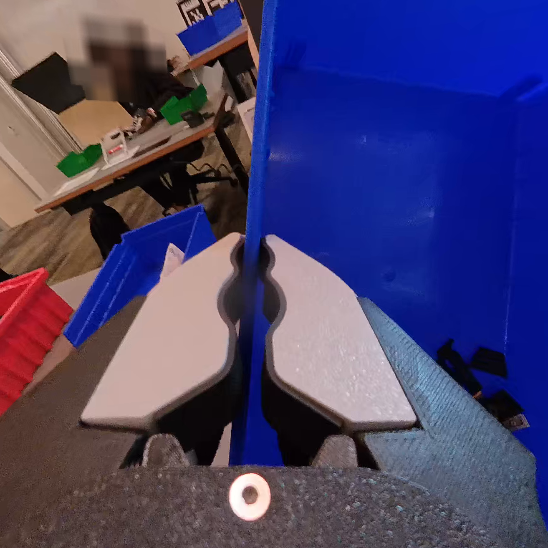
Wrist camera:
Do you think the surface at 60,200 or the surface at 502,152 is closer to the camera? The surface at 502,152
So is the surface at 281,16 further from the camera than 0.5 m, would you say? Answer yes or no. No
How far is the surface at 339,128 to the surface at 502,152, in meters? 0.119 m
